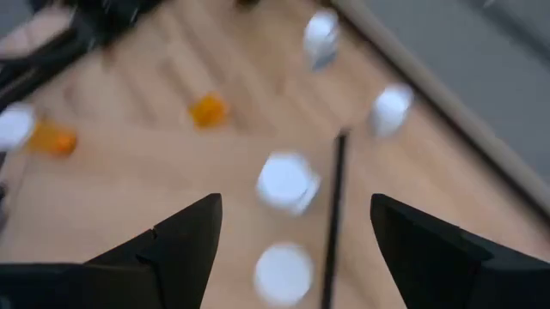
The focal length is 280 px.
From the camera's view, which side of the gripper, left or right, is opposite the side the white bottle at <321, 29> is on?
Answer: Left.
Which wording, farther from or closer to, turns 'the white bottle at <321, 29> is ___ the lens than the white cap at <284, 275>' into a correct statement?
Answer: Farther from.
